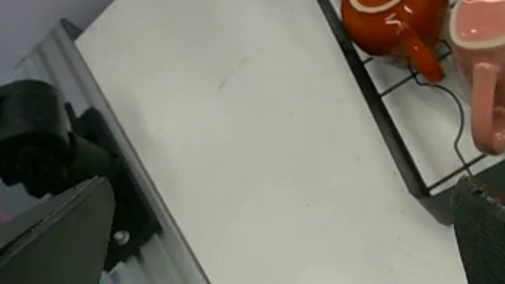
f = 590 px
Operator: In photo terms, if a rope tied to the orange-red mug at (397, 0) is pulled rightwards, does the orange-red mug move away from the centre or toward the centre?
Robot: away from the centre
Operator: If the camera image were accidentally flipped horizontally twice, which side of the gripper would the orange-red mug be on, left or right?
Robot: right
